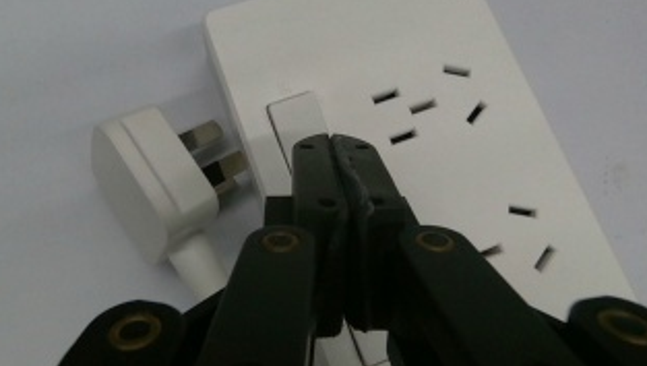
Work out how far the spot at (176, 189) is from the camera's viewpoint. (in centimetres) 10.7
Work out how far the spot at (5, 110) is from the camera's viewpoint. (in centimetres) 13.7
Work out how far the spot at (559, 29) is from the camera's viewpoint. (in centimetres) 17.2
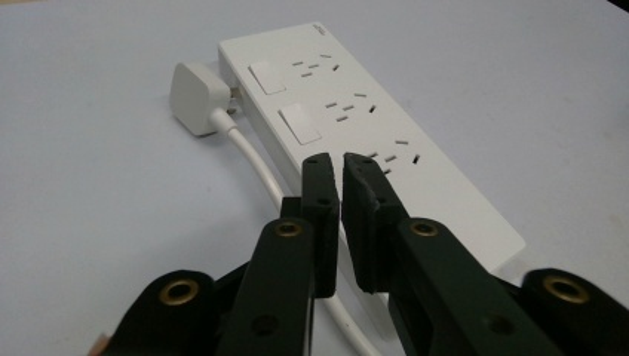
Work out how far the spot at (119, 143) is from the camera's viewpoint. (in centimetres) 19.5
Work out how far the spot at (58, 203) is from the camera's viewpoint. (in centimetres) 16.8
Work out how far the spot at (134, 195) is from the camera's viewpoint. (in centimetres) 17.7
